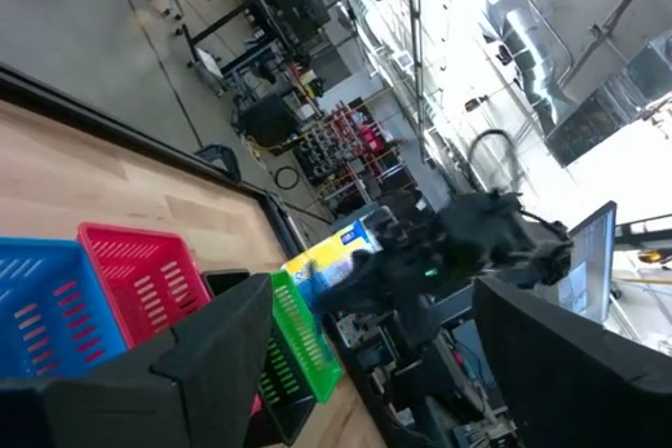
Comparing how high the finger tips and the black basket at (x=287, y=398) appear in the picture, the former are higher.
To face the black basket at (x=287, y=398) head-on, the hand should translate 6.2 centimeters left and 26.9 centimeters down.
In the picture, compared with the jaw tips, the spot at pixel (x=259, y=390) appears lower.
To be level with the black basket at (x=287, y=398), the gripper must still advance 25.0 centimeters.
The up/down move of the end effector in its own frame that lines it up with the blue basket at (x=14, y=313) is 7.5 centimeters down.
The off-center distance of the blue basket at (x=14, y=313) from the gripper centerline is 19.3 centimeters left.
